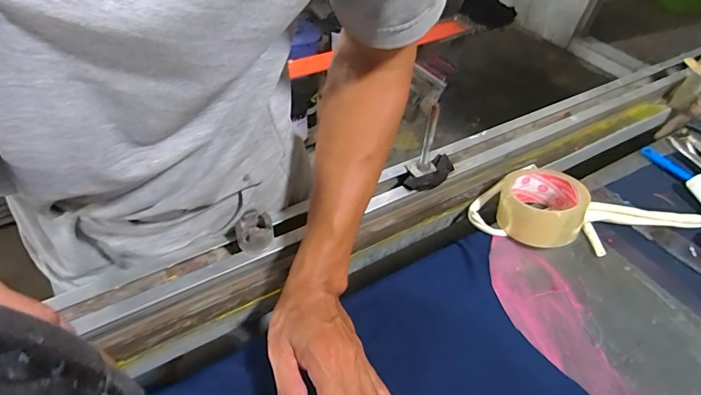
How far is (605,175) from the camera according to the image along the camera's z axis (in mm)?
577

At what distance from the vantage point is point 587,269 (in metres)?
0.466

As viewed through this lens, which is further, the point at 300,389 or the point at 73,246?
the point at 73,246

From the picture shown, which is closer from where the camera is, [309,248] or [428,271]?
[309,248]

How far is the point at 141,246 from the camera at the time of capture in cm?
40.5

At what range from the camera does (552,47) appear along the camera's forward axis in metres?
2.123

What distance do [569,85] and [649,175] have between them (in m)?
1.538

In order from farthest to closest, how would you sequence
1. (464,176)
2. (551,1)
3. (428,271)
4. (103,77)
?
(551,1)
(464,176)
(428,271)
(103,77)

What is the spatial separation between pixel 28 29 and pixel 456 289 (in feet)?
1.296

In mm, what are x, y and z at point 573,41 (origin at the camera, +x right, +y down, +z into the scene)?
(1262, -880, 2305)

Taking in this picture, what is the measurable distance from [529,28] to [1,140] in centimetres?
245.1

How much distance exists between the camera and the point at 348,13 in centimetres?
28.8

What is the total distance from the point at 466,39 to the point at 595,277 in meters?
1.659

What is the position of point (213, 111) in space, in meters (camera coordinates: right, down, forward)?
(-0.100, -0.063, 0.303)

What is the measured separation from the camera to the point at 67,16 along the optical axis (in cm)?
19.4

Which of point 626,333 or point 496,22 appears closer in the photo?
point 626,333

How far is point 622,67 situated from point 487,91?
3.168 ft

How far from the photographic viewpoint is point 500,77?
176.8 centimetres

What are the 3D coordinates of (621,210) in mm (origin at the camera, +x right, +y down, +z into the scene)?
(347, 17, 518)

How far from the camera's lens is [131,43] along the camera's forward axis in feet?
0.680

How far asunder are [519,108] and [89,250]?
5.316ft

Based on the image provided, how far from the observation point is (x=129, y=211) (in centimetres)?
34.1

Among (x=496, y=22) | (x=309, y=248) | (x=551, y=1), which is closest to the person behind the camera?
(x=309, y=248)
